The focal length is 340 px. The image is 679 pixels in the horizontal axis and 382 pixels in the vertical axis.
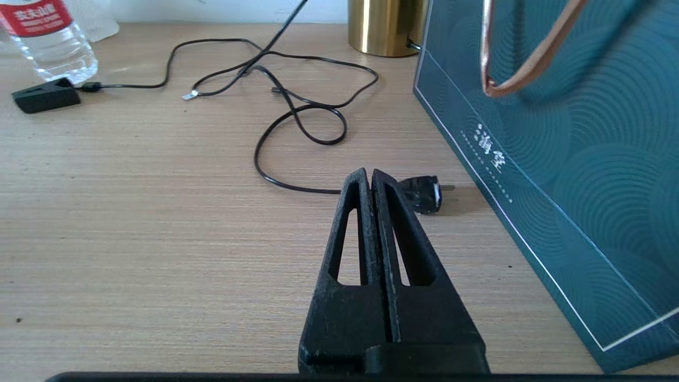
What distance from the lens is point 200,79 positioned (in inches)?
17.29

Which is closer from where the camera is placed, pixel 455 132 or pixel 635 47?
pixel 635 47

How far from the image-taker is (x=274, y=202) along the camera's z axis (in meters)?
0.300

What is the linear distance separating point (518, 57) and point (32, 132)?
0.474 metres

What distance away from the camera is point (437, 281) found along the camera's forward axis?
0.082 meters

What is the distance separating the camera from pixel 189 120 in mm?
381

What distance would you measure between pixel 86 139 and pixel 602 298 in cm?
46.7

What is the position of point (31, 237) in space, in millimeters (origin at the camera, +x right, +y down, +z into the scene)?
(-250, 36, 275)

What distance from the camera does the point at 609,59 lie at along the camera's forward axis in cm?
16.7

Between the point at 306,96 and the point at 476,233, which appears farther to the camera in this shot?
the point at 306,96

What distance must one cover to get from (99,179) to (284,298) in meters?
0.221

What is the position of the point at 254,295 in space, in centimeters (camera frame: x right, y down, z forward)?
(-6.0, 7.2, 24.0)

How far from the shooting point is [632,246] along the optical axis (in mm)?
175

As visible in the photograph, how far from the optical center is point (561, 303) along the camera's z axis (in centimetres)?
23.2

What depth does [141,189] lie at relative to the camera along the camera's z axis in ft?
1.019

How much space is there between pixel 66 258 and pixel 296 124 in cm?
23.5

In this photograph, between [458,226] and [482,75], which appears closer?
[482,75]
